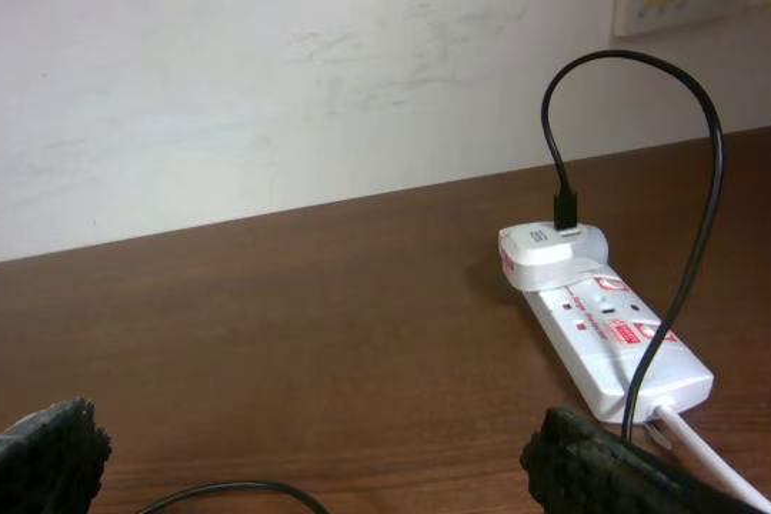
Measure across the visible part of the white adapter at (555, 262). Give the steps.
Physical size ~ 4.7 cm
Opposite edges: (549, 223), (560, 285)
Size in pixels = sqrt((560 - 549)**2 + (285 - 223)**2) = 63 px
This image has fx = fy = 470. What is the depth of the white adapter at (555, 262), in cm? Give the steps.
Distance from the camera = focal length * physical size / size in pixels = 470 * 4.7 / 63 = 35.1 cm
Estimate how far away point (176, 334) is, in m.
0.433
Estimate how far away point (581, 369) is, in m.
0.279
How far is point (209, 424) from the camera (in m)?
0.329
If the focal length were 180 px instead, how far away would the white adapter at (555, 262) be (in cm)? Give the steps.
Distance from the camera = focal length * physical size / size in pixels = 180 * 4.7 / 63 = 13.4 cm
